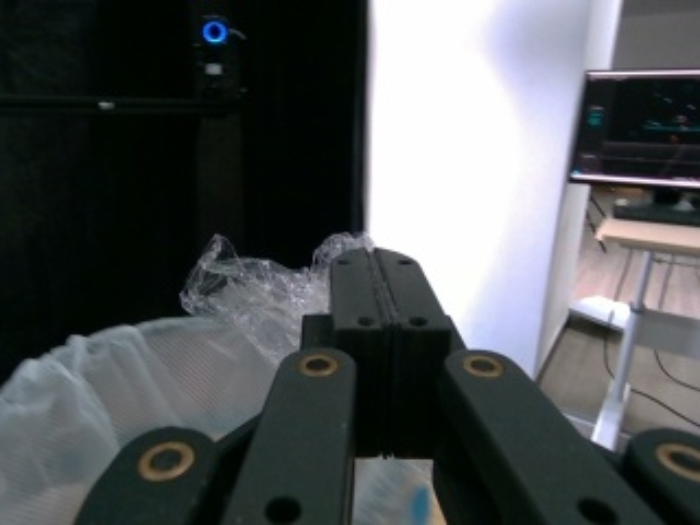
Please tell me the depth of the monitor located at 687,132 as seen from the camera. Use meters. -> The depth is 1.430m.
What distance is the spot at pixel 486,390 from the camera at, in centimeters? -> Estimated at 6.6cm.
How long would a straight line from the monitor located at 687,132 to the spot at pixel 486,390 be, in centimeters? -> It's about 172.2cm.
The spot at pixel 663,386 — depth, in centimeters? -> Maybe 187.2cm.
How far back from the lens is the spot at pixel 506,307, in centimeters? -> It's roughly 175.1cm from the lens.
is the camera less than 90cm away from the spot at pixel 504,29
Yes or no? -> no
